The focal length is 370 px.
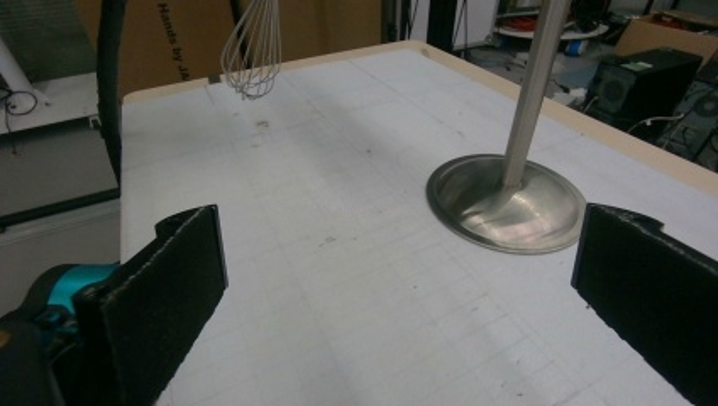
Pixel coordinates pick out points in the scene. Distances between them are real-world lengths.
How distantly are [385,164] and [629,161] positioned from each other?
0.864ft

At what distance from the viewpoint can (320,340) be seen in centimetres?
24.1

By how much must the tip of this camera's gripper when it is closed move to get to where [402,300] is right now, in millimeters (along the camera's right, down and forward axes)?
(22, 64, 151)

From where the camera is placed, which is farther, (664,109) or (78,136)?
(78,136)

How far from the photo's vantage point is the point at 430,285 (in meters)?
0.273

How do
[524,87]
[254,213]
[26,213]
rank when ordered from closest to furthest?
[524,87]
[254,213]
[26,213]

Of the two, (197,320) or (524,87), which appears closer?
(197,320)

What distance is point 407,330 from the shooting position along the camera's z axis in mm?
245

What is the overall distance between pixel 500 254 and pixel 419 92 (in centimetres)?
32.8

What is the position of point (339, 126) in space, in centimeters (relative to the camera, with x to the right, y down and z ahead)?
(-2.4, -9.8, 47.3)

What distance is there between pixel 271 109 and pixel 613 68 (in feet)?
5.139

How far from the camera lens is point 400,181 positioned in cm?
37.5

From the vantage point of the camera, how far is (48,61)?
2.131 metres

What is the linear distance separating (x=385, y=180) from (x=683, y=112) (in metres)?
1.721

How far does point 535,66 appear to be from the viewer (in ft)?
0.882

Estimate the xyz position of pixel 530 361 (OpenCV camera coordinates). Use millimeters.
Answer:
(107, 98, 226)

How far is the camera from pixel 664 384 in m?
0.215

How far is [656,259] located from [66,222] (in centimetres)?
163.1

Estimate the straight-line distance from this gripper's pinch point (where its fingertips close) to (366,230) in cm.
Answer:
20.9

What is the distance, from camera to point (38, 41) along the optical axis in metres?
2.064

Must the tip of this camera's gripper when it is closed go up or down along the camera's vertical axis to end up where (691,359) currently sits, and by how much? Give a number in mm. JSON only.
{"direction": "down", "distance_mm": 20}

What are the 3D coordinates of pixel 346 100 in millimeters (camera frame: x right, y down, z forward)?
(-18, -148, 534)

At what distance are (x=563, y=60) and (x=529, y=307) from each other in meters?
2.956

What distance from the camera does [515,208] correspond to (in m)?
0.328

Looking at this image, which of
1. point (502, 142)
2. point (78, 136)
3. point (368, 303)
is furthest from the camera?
point (78, 136)

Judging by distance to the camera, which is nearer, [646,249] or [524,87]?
[646,249]

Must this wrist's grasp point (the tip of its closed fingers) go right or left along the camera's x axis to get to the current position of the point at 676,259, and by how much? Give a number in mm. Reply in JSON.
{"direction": "right", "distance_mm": 46}
